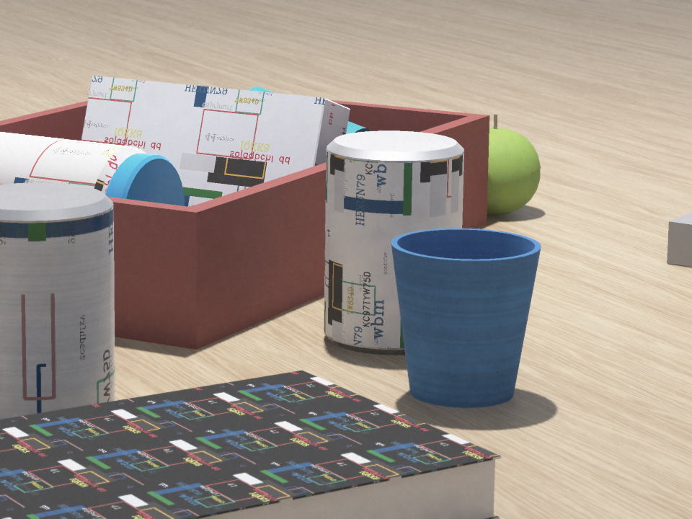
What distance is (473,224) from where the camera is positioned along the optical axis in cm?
152.8

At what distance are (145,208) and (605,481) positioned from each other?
1.073 feet

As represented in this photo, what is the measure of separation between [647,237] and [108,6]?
1.369 meters

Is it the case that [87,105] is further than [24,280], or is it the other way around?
[87,105]

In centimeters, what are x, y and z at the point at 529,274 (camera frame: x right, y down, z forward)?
(9.0, 0.8, 111.2)

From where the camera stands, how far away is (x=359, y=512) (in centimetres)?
91.9

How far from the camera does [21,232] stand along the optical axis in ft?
3.367

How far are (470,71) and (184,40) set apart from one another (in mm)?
365

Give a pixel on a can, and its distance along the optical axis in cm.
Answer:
(374, 213), 119.4 cm

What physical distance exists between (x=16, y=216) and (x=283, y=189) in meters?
0.283

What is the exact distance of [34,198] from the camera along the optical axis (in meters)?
1.054

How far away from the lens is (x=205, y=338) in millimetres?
1226

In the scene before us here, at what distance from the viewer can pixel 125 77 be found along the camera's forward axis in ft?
7.182

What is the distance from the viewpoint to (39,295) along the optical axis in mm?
1033

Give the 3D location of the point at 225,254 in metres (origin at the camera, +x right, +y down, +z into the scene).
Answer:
(-0.065, -0.003, 1.235)

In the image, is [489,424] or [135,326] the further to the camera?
[135,326]

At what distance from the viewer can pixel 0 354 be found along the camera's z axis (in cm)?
104.1
